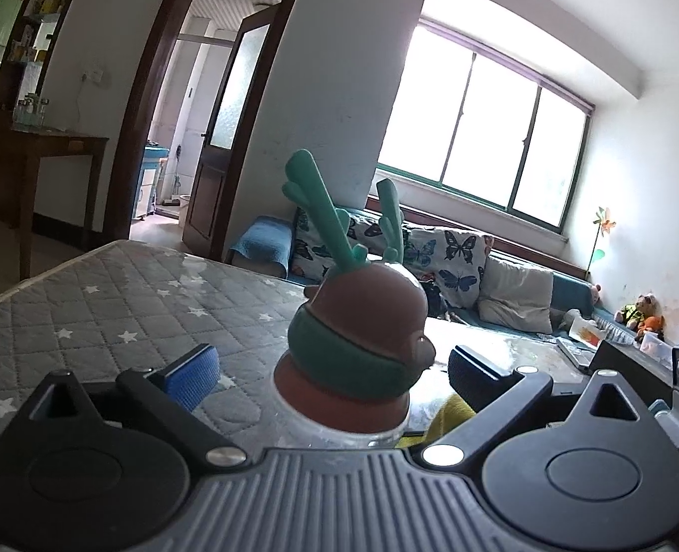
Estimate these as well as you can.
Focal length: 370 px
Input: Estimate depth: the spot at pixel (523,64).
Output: Approx. 2.91 meters.
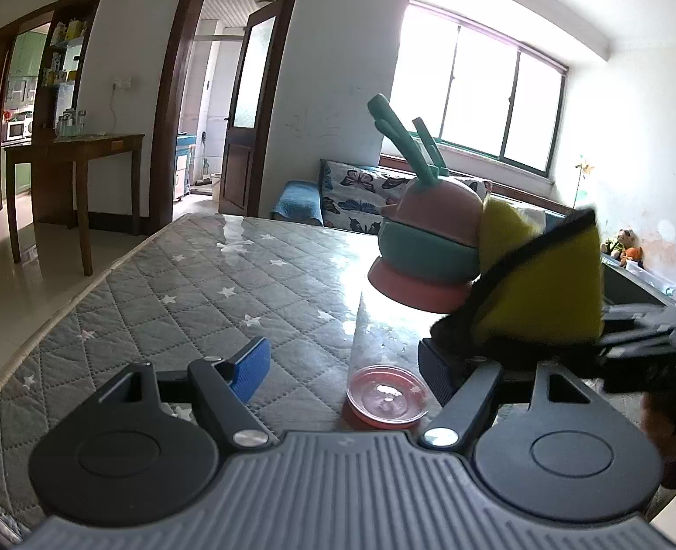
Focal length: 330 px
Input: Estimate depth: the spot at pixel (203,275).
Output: Approx. 0.46 meters.
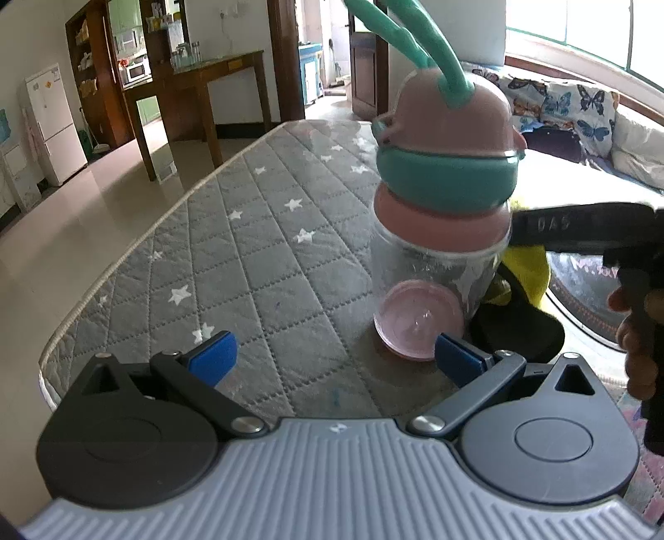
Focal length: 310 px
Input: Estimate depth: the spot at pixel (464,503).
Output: Approx. 0.04 meters.
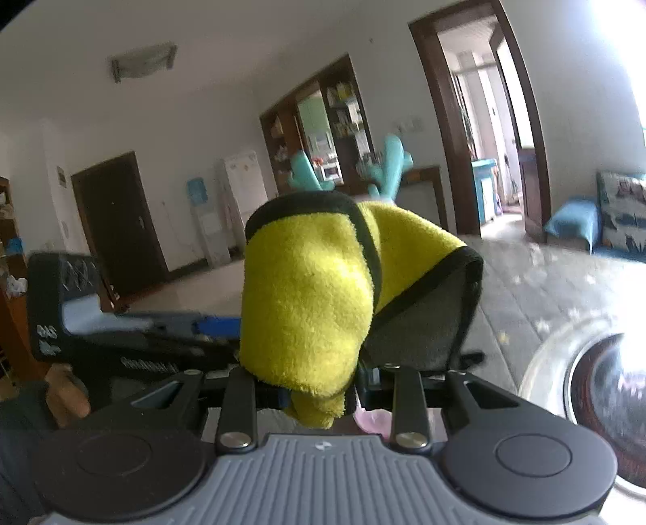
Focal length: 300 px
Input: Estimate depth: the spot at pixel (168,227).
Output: Approx. 4.00 meters.
